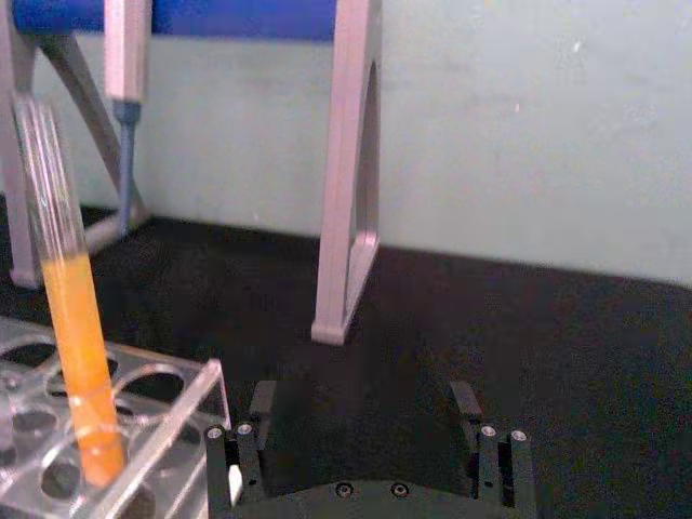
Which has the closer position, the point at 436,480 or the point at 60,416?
the point at 60,416

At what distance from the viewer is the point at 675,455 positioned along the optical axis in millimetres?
247

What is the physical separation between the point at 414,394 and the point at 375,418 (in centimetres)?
3.4

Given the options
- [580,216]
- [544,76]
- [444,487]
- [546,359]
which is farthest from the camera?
[580,216]

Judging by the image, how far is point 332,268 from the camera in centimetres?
30.9

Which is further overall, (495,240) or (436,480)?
(495,240)

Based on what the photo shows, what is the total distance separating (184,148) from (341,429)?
0.364 metres

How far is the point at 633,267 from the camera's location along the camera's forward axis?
1.393 ft

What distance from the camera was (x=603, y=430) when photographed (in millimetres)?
261

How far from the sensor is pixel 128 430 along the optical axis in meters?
0.175

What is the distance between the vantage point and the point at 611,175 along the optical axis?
0.391 metres

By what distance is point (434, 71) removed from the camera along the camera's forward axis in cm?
38.5

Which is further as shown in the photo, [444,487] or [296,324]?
[296,324]

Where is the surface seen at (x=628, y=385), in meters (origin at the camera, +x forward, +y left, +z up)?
(0.294, -0.199, -0.088)

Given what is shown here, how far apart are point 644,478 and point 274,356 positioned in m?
0.237

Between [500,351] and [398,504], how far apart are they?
0.251 meters

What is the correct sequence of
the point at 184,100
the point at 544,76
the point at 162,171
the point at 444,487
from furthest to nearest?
the point at 162,171, the point at 184,100, the point at 544,76, the point at 444,487

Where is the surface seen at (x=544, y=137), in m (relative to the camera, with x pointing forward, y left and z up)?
(0.389, -0.185, 0.112)

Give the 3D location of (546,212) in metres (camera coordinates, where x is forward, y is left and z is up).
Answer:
(0.419, -0.201, 0.047)

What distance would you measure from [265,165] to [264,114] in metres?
0.055

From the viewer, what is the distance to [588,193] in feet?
1.320

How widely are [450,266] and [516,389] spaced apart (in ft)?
0.544

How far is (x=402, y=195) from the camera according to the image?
0.443 metres
